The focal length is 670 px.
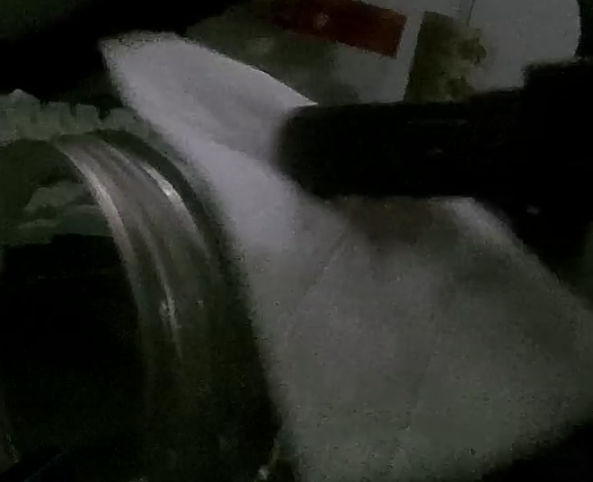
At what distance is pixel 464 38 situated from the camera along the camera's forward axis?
58.5cm

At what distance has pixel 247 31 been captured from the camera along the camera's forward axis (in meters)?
0.627

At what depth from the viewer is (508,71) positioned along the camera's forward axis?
837mm

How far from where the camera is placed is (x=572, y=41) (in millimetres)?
872

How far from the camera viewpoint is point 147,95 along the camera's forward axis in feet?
0.536

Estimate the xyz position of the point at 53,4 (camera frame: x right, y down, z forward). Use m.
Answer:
(-0.207, -0.207, 0.529)

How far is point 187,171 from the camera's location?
14.8 centimetres

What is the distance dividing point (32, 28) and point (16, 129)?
0.750 feet

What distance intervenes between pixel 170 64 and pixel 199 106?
1.8 centimetres

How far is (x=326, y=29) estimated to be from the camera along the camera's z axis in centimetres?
61.0

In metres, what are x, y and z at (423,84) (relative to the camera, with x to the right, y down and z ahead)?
(0.118, -0.147, 0.609)

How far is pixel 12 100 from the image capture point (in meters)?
0.396

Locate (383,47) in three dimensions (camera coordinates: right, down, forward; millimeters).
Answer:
(84, -190, 636)

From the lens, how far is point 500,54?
81.6cm
